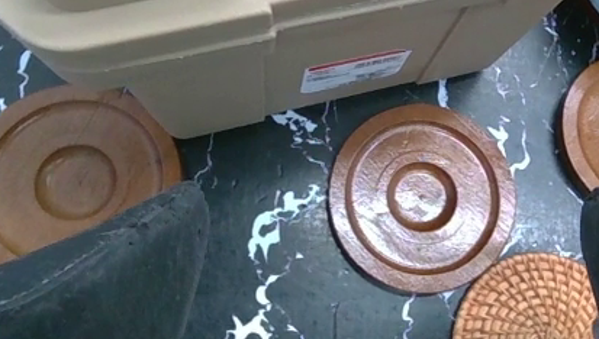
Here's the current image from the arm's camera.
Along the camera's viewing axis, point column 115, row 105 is 366 mm out.
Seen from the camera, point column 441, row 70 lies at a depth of 351 mm.
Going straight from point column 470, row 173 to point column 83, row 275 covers 294 mm.
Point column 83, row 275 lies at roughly 101 mm from the camera.
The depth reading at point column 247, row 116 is 350 mm.
